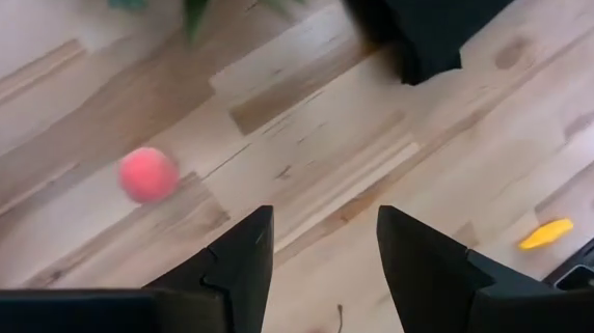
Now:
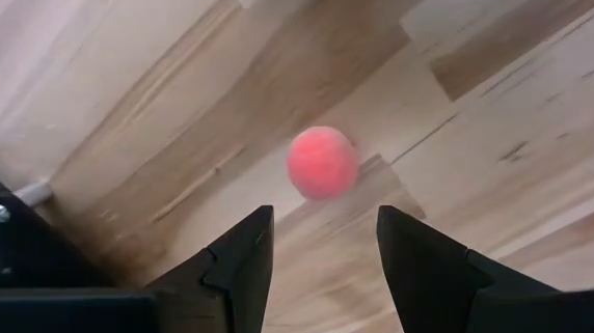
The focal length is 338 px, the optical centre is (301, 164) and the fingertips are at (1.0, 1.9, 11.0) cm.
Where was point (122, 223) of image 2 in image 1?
out of view
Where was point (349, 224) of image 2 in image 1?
[172, 226]
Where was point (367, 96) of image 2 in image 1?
[185, 129]
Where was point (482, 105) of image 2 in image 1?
[263, 140]
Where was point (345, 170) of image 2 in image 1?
[169, 182]
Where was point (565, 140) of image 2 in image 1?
[312, 165]
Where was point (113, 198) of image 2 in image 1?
out of view
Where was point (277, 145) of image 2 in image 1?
[109, 162]
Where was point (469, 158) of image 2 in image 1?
[257, 175]
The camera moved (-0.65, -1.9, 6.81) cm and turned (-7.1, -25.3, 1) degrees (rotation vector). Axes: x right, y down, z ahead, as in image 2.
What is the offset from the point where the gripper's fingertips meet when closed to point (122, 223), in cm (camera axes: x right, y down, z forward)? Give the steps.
Match in image 1: out of view, so can't triangulate
Estimated depth ≈ 19.8 cm
Right of the camera = (x - centre x) × depth / focal length = (122 - 301) × 19.8 / 338 = -10.5 cm
Down from the camera = (y - centre y) × depth / focal length = (223 - 164) × 19.8 / 338 = 3.5 cm
From the fingertips = (right, down, depth) - fingertips = (-10.5, 3.5, 19.8) - (1.0, 1.9, 11.0) = (-11.5, 1.6, 8.8) cm
Between the fingers? no
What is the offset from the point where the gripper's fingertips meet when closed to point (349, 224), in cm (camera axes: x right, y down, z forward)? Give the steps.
Match in image 1: (172, 226)
Lens distortion: small
Without the rotation = (172, 226) rotated by (7.1, 25.3, -1) degrees = (329, 181)
Disparity in y = 181 - 224 = -43 px
Pixels from centre = 181 - 164 = 17 px
Depth = (focal length × move down - pixels from centre × move ahead) / disparity = (338 × (-1.9) - 17 × 6.81) / (-43) = (-642.2 - 115.77) / (-43) = -757.97 / (-43) = 17.6 cm
Right of the camera = (x - centre x) × depth / focal length = (349 - 301) × 17.6 / 338 = 2.5 cm
Down from the camera = (y - centre y) × depth / focal length = (224 - 164) × 17.6 / 338 = 3.1 cm
From the fingertips = (right, down, depth) - fingertips = (2.5, 3.1, 17.6) - (1.0, 1.9, 11.0) = (1.5, 1.2, 6.6) cm
Between the fingers? no
